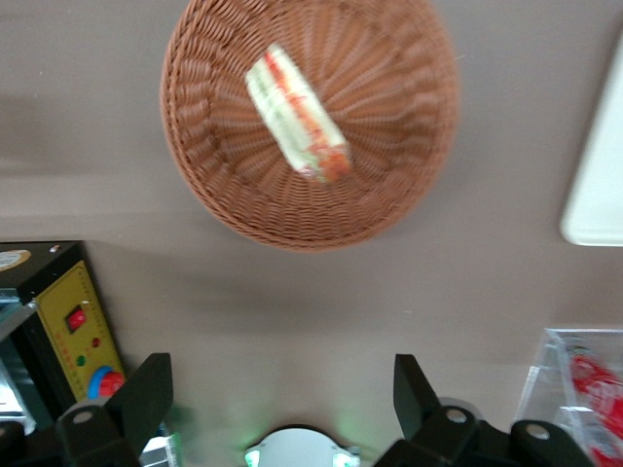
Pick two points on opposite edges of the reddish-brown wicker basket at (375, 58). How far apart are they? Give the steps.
Real size ≈ 29.0 cm
Edges: (164, 125), (455, 125)
Size in the image = 455 - 164 = 291 px
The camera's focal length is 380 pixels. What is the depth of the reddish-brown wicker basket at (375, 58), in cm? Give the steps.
Depth = focal length * real size / size in the image = 380 * 29.0 / 291 = 37.9 cm
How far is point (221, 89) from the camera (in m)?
0.405
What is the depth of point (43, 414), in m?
0.454
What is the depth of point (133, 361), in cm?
59.5
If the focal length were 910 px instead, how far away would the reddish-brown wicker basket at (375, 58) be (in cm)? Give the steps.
Depth = focal length * real size / size in the image = 910 * 29.0 / 291 = 90.7 cm
